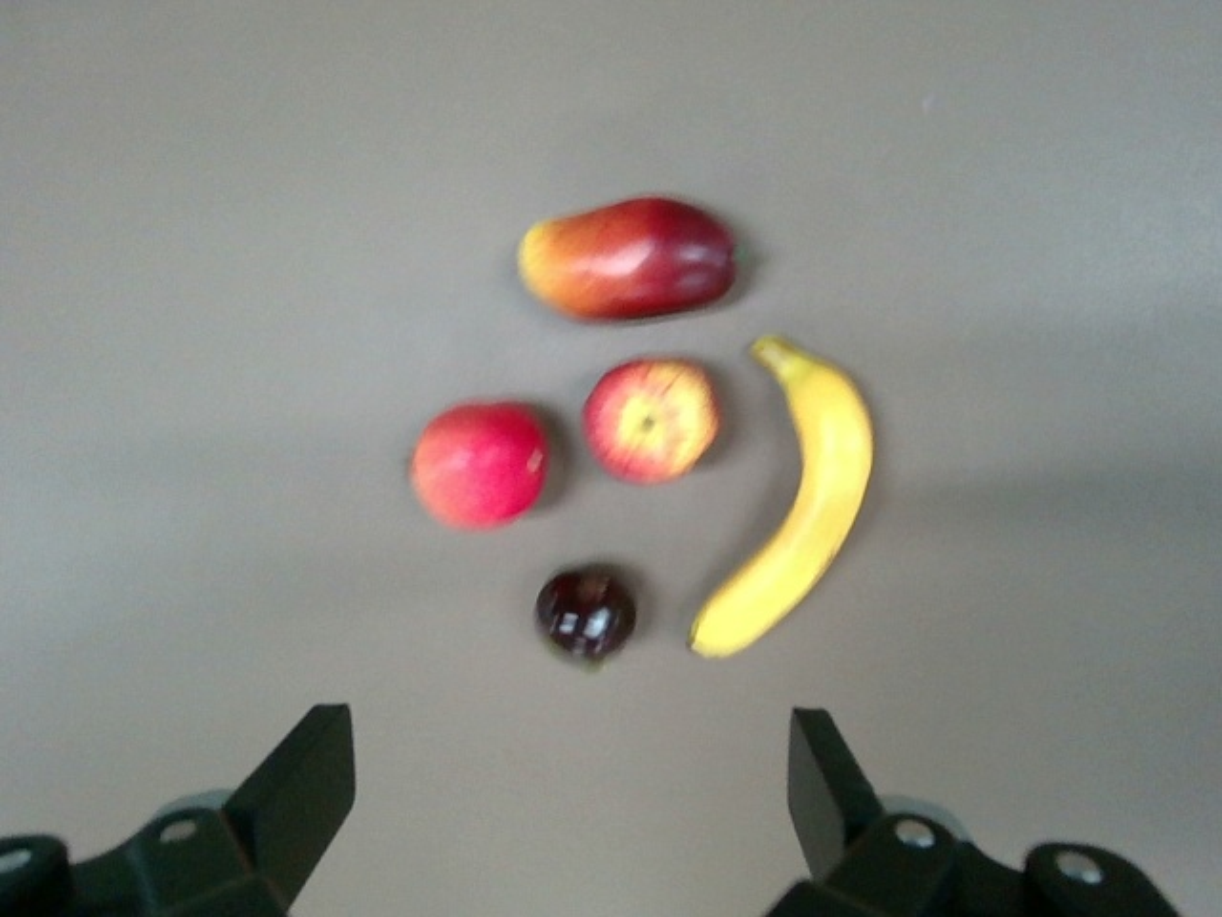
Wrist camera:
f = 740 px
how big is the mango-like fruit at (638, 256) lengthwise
12.1cm

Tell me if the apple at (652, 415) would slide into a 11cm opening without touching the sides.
yes

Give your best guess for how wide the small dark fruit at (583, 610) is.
5.8cm

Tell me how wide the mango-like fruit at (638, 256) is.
6.1cm

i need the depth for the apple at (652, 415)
39.1cm

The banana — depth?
41.9cm

